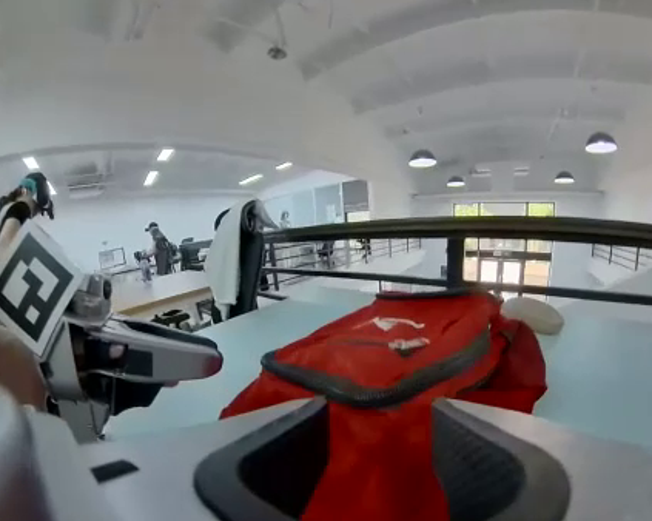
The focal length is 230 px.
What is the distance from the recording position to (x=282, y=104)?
11.688 feet

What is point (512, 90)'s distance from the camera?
9.714 feet

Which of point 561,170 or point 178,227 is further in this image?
point 178,227

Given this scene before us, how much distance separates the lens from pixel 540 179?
4.81 meters

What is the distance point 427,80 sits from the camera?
3.55 m

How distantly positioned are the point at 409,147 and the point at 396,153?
0.40 metres

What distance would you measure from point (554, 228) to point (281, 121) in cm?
408.1

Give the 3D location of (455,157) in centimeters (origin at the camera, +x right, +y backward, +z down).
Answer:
(378.4, -612.8, -325.0)

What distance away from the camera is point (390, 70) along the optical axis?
3.44m

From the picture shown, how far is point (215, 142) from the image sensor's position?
2986 millimetres

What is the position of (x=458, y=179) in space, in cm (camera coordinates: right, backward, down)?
(374.0, -592.3, -247.0)

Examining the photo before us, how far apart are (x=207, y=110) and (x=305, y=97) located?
1.82 m

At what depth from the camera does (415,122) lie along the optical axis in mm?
4932

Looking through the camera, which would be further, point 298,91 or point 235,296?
point 298,91

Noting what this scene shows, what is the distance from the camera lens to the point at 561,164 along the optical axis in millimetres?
4142

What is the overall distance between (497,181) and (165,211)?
30.870 feet

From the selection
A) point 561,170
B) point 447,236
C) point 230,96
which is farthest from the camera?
point 561,170
